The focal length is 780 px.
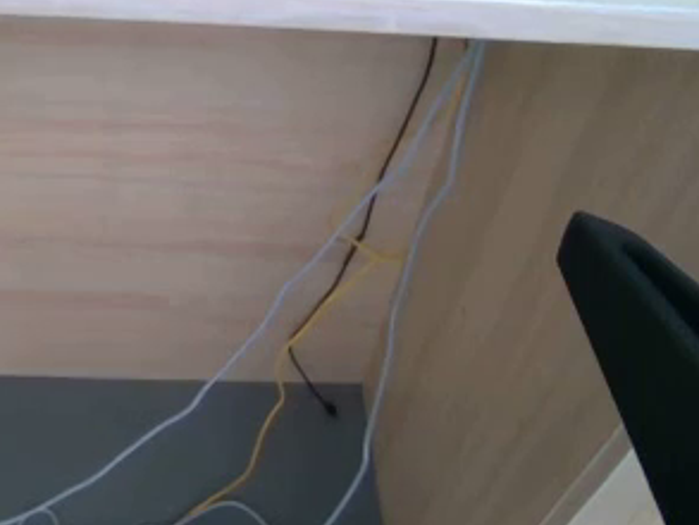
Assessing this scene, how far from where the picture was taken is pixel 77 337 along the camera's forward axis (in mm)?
1249

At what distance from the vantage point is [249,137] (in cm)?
100.7

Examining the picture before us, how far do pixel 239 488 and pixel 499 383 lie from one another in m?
0.538

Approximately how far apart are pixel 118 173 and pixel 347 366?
53.3cm

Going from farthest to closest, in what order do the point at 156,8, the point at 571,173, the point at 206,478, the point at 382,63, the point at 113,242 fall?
the point at 206,478
the point at 113,242
the point at 382,63
the point at 571,173
the point at 156,8

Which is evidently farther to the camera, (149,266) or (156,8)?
(149,266)

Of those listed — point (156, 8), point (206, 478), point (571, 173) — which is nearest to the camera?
point (156, 8)

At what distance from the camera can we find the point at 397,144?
1.040 m

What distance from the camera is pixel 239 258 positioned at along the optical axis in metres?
1.157

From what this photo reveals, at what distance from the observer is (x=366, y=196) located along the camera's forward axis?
1.094 metres

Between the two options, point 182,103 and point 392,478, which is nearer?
point 182,103

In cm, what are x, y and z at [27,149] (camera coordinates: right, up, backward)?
(-40.3, 14.4, -97.3)

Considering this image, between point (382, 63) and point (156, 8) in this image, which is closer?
point (156, 8)

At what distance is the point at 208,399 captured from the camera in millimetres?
1332

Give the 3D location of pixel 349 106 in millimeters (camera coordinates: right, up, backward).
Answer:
(-2, 188, -992)

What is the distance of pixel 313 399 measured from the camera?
1.368 meters

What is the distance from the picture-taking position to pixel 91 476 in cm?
120.4

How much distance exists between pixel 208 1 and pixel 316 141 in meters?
0.711

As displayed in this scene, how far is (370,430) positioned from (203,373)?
0.945ft

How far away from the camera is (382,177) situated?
1074 millimetres

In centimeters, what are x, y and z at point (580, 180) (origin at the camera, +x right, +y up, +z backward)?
(19.0, 7.0, -72.8)

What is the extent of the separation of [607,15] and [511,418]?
558 mm

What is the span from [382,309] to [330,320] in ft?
0.269
